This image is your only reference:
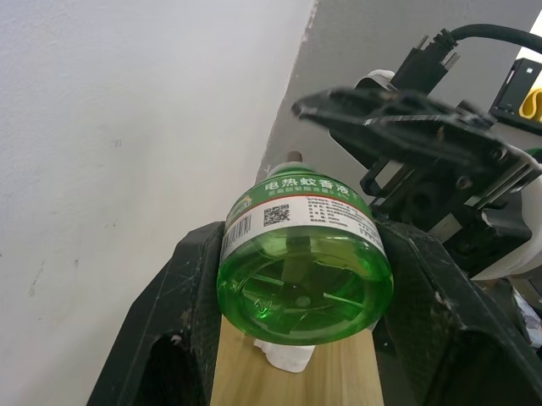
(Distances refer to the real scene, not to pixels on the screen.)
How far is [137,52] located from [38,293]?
15.4 cm

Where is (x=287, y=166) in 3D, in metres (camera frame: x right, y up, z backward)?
(0.006, 0.010, -0.102)

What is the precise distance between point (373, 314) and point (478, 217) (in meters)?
0.084

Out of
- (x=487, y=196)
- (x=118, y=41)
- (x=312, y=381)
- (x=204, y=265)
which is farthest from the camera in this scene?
(x=312, y=381)

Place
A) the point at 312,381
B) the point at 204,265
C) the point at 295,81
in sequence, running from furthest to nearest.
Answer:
the point at 295,81
the point at 312,381
the point at 204,265

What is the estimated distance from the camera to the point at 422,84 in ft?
0.474

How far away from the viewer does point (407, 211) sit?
143mm

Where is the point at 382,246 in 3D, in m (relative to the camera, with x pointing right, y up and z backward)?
(0.026, -0.011, -0.077)

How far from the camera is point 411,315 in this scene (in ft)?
0.228

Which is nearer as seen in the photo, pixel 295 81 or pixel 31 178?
pixel 31 178

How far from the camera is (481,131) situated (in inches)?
4.50

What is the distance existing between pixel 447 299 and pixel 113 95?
0.199 m

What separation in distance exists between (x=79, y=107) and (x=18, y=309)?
0.116 meters

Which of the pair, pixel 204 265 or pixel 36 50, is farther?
pixel 36 50

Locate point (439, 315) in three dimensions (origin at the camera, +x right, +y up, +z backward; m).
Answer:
(0.031, -0.021, -0.061)

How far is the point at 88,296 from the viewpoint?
243 millimetres

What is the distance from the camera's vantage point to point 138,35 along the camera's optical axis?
7.67 inches

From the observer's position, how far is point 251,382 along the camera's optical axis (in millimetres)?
379

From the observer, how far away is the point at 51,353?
22.6cm

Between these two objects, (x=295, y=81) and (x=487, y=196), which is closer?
(x=487, y=196)

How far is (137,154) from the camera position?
239mm
